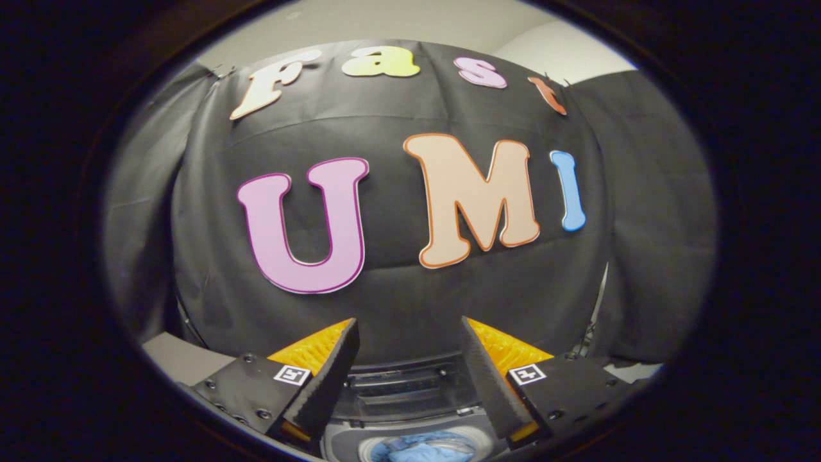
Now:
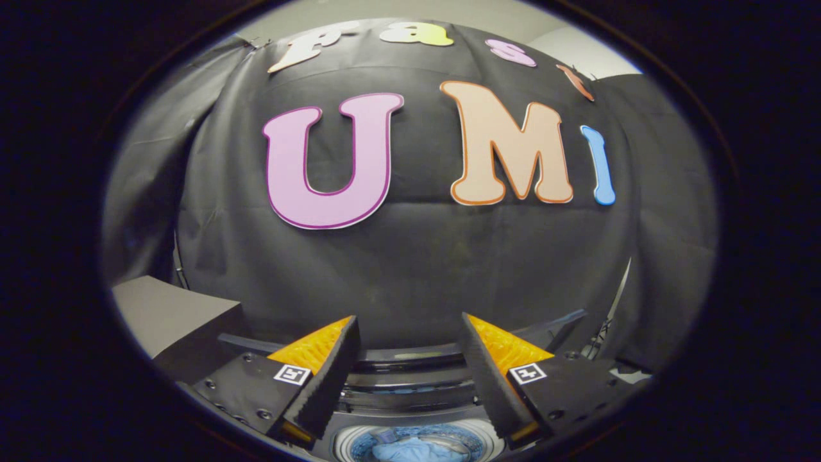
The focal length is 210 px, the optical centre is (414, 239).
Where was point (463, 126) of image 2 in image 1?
[427, 190]
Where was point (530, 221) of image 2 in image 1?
[498, 264]
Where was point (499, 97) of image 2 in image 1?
[464, 145]
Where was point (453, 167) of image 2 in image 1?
[421, 230]
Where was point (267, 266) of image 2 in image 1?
[269, 323]
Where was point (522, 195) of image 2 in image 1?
[487, 247]
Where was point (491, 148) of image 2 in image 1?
[456, 209]
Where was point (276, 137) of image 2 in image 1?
[252, 207]
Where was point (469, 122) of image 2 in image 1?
[433, 186]
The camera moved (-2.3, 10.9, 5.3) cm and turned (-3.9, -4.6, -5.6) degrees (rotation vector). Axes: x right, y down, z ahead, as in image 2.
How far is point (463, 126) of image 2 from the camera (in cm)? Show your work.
Same point in image 1: (427, 190)
Lens distortion: too large to triangulate
Depth by eye ≈ 33.8 cm
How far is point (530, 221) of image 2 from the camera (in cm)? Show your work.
Same point in image 1: (498, 264)
Lens distortion: too large to triangulate
Depth by eye ≈ 39.1 cm
